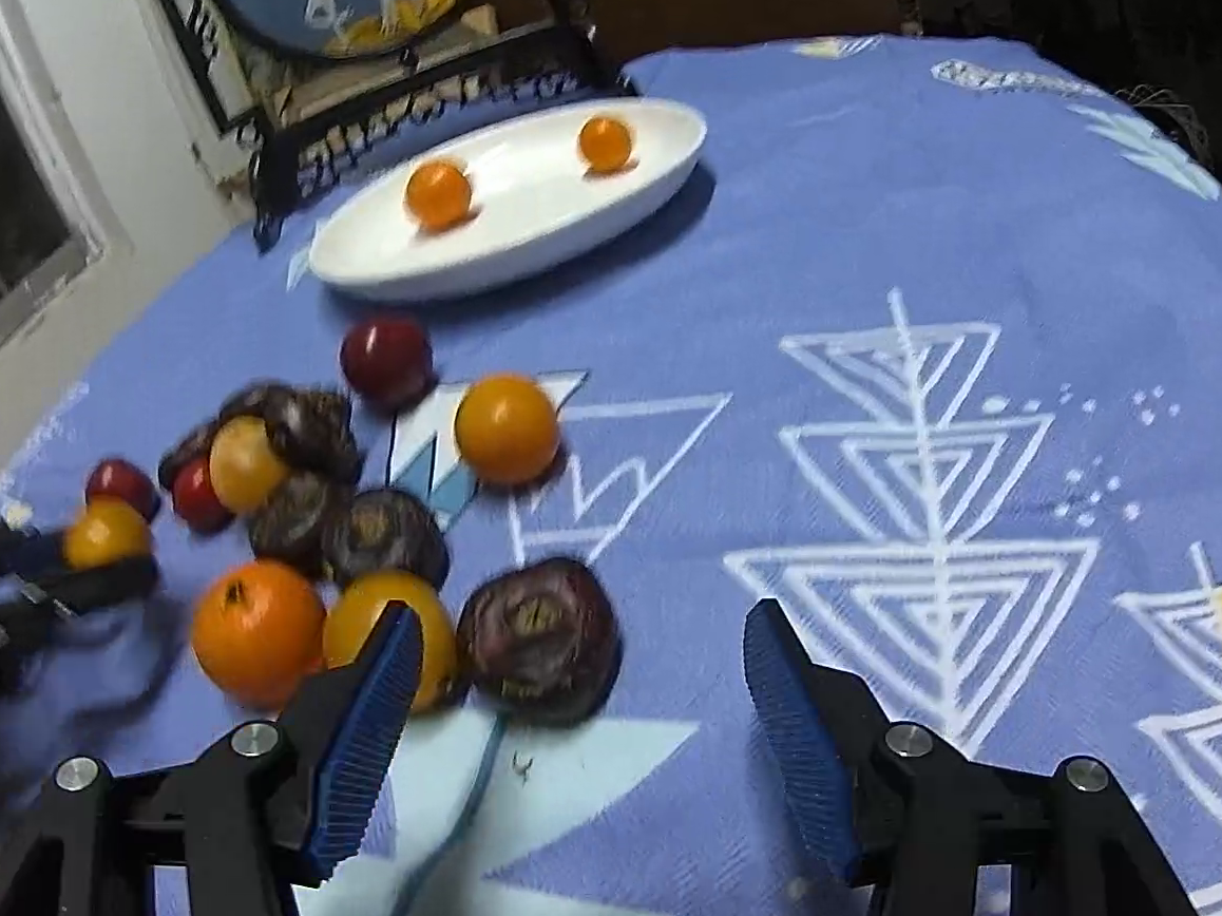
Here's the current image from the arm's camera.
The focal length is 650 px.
* **the dark brown round fruit at 537,631 real width:** 4 cm
